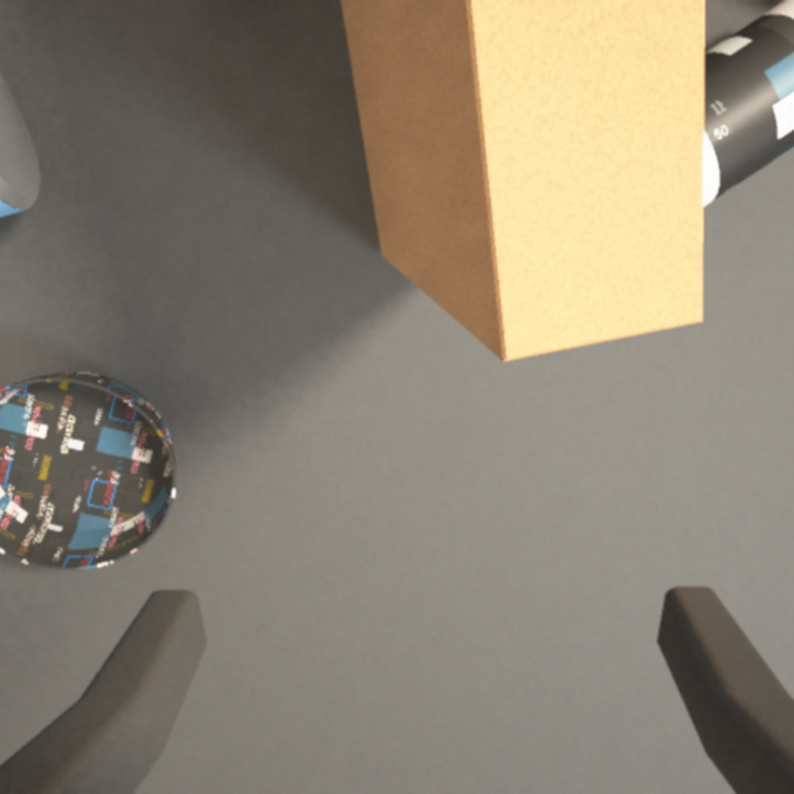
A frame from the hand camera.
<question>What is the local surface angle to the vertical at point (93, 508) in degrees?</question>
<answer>~90 deg</answer>
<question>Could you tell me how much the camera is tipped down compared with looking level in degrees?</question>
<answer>~69 deg</answer>
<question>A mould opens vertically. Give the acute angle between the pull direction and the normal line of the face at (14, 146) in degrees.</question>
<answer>~90 deg</answer>
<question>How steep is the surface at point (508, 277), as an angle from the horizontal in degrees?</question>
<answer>~0 deg</answer>
